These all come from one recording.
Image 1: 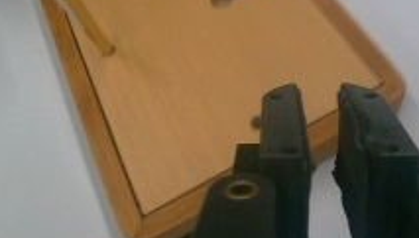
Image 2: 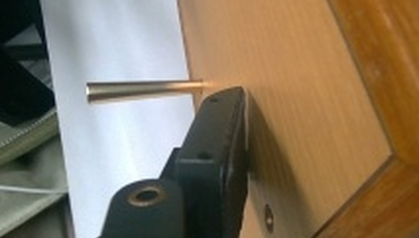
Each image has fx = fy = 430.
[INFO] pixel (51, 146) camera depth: 30.8 cm
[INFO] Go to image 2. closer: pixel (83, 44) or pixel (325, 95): pixel (325, 95)
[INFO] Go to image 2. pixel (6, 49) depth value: 51.4 cm
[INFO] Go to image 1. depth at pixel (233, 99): 17.4 cm
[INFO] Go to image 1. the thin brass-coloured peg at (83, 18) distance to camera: 18.9 cm
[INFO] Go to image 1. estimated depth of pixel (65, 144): 20.7 cm
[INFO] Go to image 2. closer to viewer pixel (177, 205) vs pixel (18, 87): pixel (177, 205)
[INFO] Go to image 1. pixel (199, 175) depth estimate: 16.2 cm
